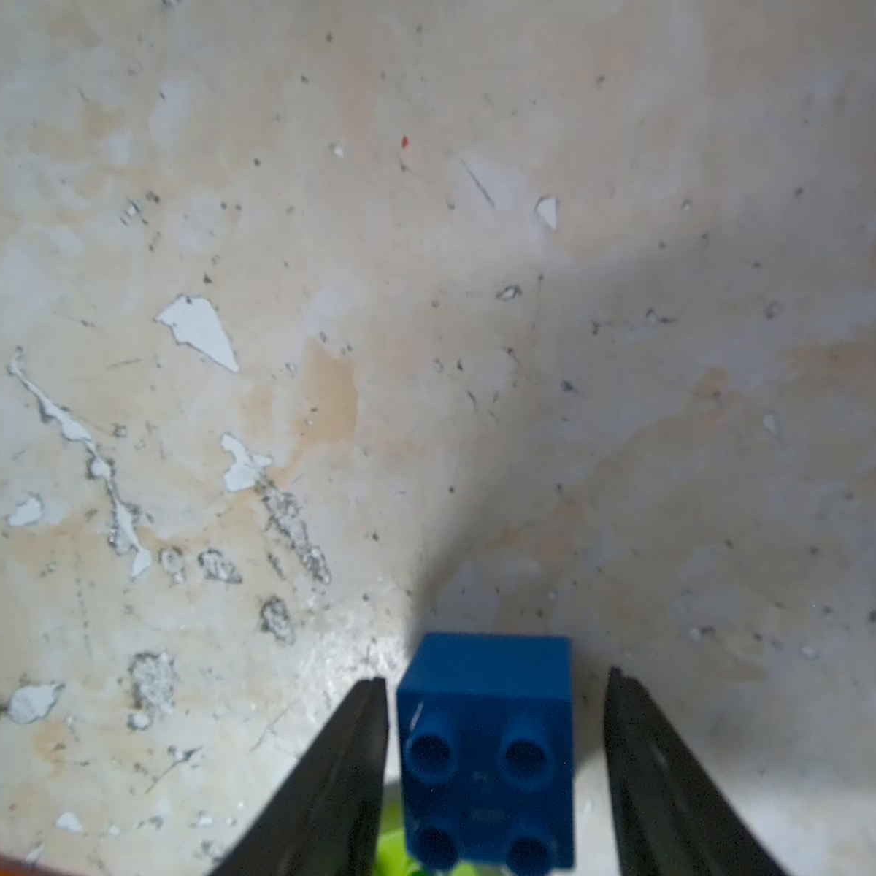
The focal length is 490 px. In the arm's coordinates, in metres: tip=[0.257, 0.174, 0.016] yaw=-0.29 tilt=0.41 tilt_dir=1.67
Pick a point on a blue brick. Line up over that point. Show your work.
Blue brick: at (485, 688)
Where the gripper would land: (481, 707)
Offset right in the picture ~ 0.003 m
Offset up in the picture ~ 0.009 m
Picture right, in the arm's axes = (cos(yaw), sin(yaw)) = (cos(-0.29), sin(-0.29)) = (0.958, -0.286)
Picture up, in the arm's axes = (-sin(yaw), cos(yaw)) = (0.286, 0.958)
Move = offset right * picture right + offset up * picture up = 0.003 * (0.958, -0.286) + 0.009 * (0.286, 0.958) = (0.005, 0.008) m
Goal = tip + move = (0.257, 0.174) + (0.005, 0.008) = (0.262, 0.182) m
Distance to move = sqrt(0.005**2 + 0.008**2) = 0.009 m
Lined up before moving (within 0.02 m)? 0.009 < 0.02, so yes
